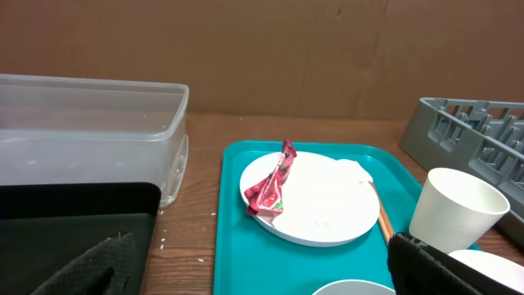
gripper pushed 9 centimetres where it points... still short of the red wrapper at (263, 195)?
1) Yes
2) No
1
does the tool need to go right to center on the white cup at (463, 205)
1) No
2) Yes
2
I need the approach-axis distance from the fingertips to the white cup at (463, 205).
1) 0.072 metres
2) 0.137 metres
2
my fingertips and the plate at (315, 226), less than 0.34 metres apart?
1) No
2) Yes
2
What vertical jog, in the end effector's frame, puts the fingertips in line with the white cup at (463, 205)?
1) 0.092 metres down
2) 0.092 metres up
1
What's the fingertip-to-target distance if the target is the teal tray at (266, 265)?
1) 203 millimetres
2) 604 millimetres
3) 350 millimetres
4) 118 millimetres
1
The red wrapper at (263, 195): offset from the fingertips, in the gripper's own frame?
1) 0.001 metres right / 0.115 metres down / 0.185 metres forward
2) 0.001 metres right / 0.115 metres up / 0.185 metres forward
1
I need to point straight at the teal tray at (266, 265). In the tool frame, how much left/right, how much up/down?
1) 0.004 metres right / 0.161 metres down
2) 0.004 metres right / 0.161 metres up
1
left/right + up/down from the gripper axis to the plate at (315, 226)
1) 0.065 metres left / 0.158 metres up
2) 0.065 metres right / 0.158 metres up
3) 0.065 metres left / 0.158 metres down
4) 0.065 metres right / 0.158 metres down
4
